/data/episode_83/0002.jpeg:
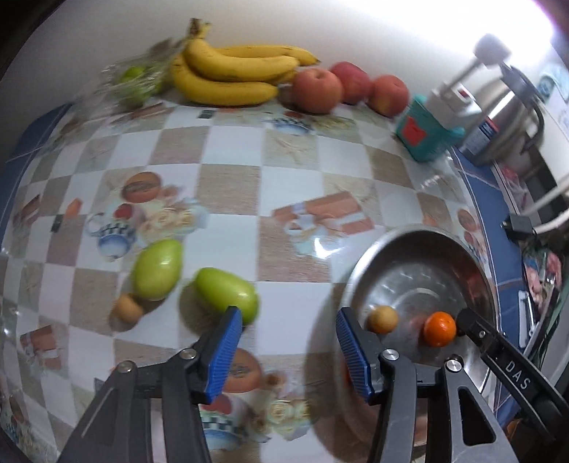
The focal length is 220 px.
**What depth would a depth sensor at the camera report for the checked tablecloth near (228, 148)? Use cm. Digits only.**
23.8

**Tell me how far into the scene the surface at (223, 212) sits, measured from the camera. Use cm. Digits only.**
20.7

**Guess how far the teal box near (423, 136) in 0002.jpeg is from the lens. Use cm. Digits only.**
26.0

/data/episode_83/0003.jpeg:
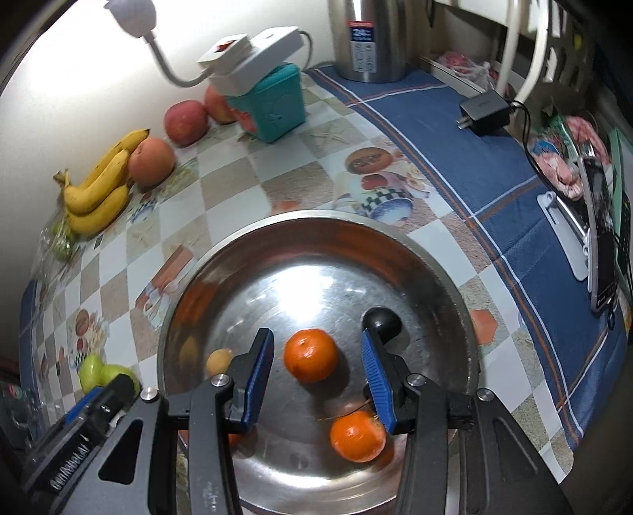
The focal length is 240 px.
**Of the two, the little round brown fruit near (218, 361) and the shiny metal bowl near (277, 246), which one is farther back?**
shiny metal bowl

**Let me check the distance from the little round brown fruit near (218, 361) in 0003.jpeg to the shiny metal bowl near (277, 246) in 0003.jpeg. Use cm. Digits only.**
10.1

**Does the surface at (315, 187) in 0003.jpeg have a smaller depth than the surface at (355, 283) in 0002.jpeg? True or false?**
false

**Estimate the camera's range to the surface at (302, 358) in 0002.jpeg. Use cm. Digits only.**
16.4

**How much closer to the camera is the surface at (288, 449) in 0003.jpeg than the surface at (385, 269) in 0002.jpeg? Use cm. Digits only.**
5.2

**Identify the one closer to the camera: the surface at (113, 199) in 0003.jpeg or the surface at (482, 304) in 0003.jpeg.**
surface at (482, 304) in 0003.jpeg

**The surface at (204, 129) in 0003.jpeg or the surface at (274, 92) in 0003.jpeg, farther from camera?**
surface at (204, 129) in 0003.jpeg

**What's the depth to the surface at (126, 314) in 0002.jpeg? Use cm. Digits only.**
13.5

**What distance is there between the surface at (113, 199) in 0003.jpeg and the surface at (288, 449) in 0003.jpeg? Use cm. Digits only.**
39.3

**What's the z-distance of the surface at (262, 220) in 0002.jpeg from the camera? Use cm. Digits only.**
20.9

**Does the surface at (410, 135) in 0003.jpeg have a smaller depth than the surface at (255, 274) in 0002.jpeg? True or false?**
false

